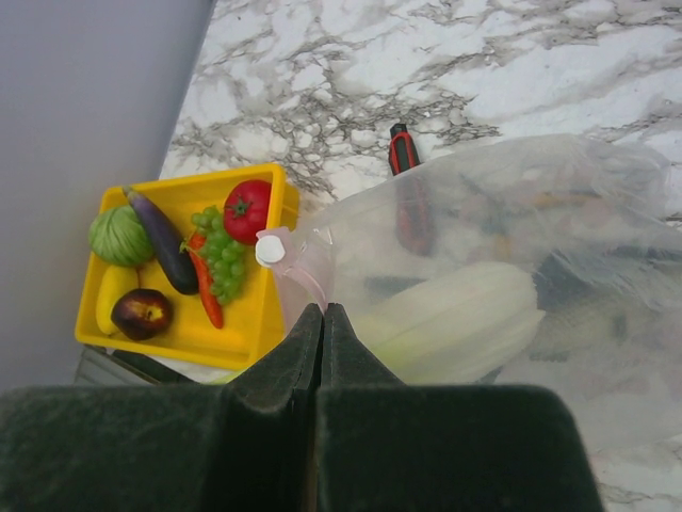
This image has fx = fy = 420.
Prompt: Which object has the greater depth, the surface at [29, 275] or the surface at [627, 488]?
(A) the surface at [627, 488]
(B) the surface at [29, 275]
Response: B

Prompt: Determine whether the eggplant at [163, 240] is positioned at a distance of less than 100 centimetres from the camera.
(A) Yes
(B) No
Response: A

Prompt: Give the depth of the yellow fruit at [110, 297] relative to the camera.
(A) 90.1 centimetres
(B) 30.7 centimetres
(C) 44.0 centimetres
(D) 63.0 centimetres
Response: D

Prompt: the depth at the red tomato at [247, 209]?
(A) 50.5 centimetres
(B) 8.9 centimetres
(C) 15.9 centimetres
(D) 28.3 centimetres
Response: A

